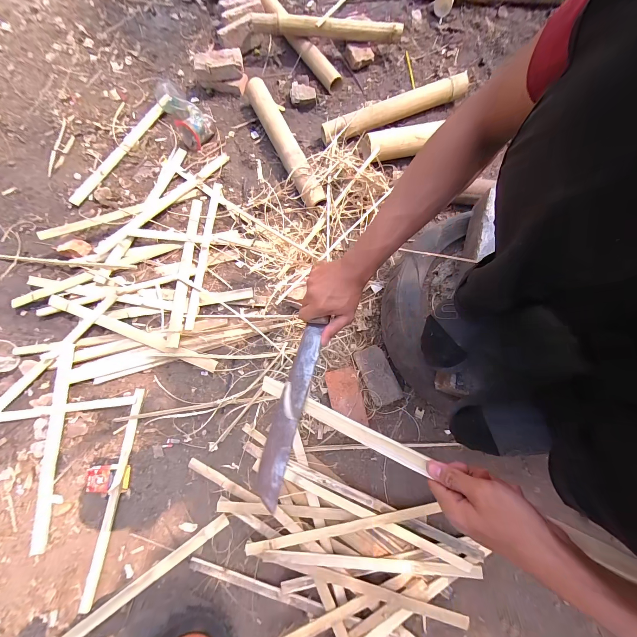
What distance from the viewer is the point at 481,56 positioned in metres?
1.127

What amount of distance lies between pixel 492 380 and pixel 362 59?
124.6cm

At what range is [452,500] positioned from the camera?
296 mm

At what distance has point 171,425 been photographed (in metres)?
0.750

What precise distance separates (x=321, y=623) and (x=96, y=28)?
2.149 meters

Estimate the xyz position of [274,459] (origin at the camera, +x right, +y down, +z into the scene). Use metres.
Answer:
(-0.059, 0.189, 0.362)

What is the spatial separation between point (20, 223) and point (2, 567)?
3.300 feet

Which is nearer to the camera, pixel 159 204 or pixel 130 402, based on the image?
pixel 130 402

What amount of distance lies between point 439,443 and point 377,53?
1.431 m

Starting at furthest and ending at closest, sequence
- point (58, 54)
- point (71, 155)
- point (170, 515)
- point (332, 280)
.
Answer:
point (58, 54), point (71, 155), point (170, 515), point (332, 280)

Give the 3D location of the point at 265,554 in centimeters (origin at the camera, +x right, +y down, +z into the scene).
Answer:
(-12.5, 55.7, 63.8)

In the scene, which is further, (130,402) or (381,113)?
(381,113)

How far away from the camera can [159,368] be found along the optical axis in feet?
2.596

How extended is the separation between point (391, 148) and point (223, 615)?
1.378 meters

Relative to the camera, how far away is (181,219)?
0.903 metres

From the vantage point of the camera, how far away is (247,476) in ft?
2.381

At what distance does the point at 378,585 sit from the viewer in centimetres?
62.7

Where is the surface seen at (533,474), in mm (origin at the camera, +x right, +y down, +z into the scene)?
(573, 414, 720)

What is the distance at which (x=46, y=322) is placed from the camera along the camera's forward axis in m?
0.837

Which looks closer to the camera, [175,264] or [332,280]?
[332,280]

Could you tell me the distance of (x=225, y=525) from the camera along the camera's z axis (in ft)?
2.277

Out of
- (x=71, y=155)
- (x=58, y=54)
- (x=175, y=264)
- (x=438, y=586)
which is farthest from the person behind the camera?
(x=58, y=54)

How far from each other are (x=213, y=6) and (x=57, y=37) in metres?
0.653
